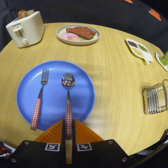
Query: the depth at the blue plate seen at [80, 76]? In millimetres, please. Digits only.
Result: 248
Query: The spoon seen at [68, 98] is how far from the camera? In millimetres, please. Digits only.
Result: 204
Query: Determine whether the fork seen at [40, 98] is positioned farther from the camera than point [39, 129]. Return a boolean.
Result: true
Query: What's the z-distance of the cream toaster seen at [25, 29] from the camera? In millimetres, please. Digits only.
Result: 214
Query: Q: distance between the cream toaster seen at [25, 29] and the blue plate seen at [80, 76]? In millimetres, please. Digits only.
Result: 307
